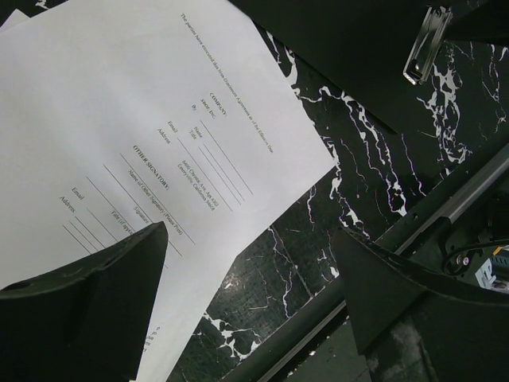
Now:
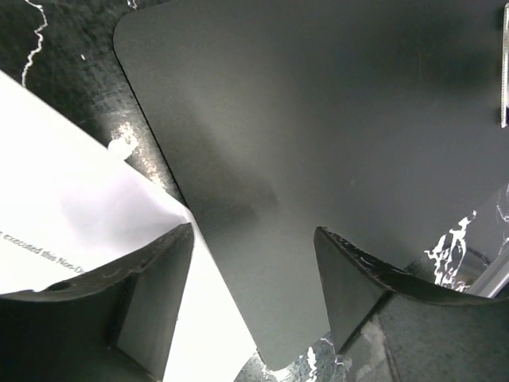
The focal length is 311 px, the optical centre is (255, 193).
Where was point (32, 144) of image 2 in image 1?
out of view
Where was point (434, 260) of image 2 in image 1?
[431, 112]
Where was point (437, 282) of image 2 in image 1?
[437, 134]
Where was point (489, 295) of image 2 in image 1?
[495, 171]
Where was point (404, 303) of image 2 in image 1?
on the gripper
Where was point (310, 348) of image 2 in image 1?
[334, 148]
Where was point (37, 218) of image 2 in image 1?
out of view
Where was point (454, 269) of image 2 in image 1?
[452, 128]
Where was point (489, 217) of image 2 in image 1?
[477, 90]
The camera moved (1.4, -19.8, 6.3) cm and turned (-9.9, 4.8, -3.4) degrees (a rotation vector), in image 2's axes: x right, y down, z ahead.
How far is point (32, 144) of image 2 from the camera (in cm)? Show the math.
Same point in image 1: out of view, so can't triangulate
Estimated depth ≈ 11.5 cm
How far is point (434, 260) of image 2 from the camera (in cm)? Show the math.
Same point in image 1: (431, 112)
Lens distortion: small
Corrected for the turn = (431, 112) rotated by (9.9, -4.8, 3.4) degrees = (413, 67)
Shift in y = 67 - 260 = -193 px
Pixels from centre = 67 - 193 = -126 px
Depth = (focal length · move down - pixels from centre · move ahead) / shift = (311 · (-19.8) - (-126) · 6.3) / (-193) = (-6157.8 - (-793.8)) / (-193) = -5364 / (-193) = 27.8 cm
